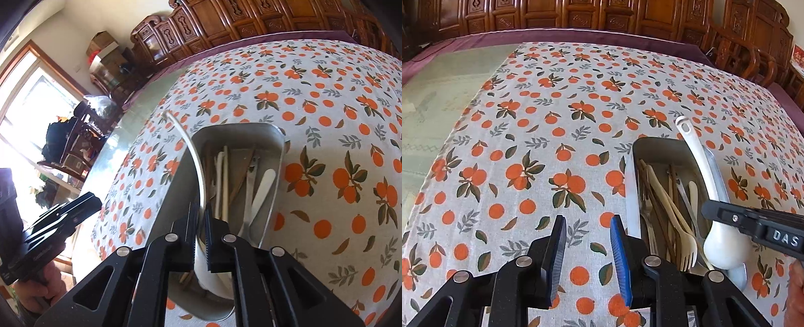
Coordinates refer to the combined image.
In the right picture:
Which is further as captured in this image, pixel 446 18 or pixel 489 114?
pixel 446 18

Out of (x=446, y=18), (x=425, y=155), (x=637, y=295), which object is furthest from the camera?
(x=446, y=18)

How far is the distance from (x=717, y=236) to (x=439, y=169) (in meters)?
0.388

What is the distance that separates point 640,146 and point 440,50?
4.396 ft

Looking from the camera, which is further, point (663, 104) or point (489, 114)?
point (663, 104)

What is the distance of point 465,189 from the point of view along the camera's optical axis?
24.6cm

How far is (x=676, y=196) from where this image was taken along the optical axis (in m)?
0.274

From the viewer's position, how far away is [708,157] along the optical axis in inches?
10.53

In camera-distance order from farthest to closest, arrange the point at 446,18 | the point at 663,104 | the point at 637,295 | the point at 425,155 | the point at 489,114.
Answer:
the point at 446,18
the point at 663,104
the point at 489,114
the point at 425,155
the point at 637,295

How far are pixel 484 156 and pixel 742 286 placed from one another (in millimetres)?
403

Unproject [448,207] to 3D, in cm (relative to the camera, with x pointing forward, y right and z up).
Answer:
(22.4, -20.9, -5.9)

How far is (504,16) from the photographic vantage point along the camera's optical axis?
989 millimetres

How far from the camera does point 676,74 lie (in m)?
0.532

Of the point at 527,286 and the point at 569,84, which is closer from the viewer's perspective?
the point at 527,286

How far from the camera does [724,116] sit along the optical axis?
0.437m

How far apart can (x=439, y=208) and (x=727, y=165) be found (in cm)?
46.9

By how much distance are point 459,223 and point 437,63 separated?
25.46 inches

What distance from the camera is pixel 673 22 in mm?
1029

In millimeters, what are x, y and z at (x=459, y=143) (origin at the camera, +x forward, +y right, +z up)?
(295, -242, 36)

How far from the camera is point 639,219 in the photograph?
19.6 cm

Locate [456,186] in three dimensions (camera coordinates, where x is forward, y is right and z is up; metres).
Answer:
(0.246, -0.208, -0.031)

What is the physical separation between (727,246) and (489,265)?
0.855ft

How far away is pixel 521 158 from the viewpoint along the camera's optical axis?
29.1cm
